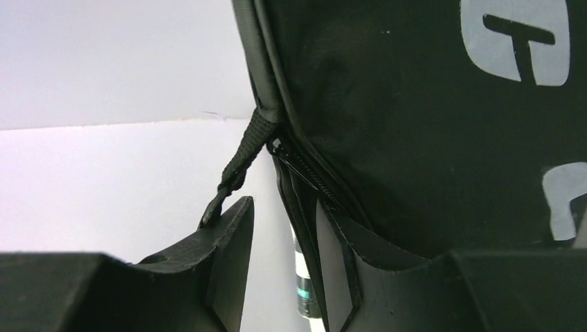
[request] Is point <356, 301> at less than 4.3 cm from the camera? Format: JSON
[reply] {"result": false}
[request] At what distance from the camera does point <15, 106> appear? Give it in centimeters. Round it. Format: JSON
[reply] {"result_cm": 66}
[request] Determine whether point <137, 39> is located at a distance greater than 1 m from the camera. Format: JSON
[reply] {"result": false}
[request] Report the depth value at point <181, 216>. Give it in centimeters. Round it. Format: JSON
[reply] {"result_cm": 74}
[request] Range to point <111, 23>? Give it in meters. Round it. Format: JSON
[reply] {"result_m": 0.54}
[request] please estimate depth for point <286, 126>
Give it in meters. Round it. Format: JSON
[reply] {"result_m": 0.13}
